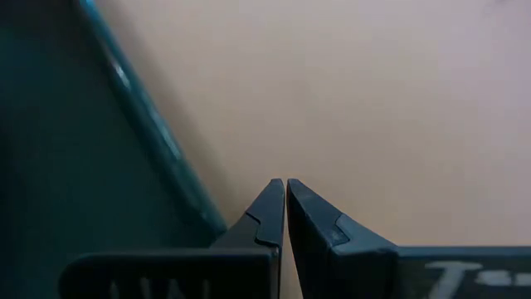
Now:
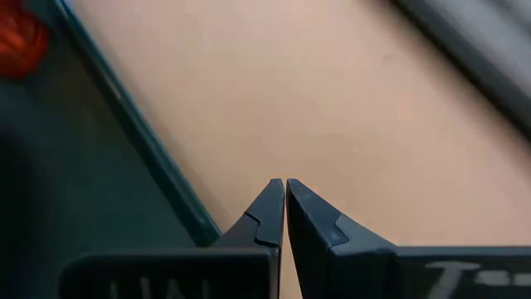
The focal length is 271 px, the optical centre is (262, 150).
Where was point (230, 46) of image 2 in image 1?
out of view
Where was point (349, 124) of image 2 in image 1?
[419, 108]
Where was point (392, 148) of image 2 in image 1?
[498, 152]
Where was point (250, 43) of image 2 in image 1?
out of view
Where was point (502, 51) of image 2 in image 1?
out of view
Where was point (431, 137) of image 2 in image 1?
out of view
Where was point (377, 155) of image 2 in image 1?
[468, 165]
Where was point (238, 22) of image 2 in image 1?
out of view
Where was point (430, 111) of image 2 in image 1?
out of view
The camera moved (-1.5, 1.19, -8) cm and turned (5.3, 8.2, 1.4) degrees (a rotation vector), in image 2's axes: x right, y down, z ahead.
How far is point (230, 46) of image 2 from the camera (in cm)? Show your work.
Same point in image 1: out of view, so can't triangulate
Depth ≈ 24.1 cm
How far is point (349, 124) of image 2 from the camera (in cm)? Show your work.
Same point in image 1: (419, 108)
Lens distortion: small
Without the rotation = (419, 108) rotated by (-5.3, -8.2, -1.4) degrees = (369, 132)
Parallax in x = 369 - 349 = 20 px
Pixels from centre = 369 - 262 = 107 px
Depth = (focal length * move right - pixels from centre * move ahead) / parallax = (271 * (-1.5) - 107 * (-8)) / 20 = (-406.5 - (-856)) / 20 = 449.5 / 20 = 22.5 cm
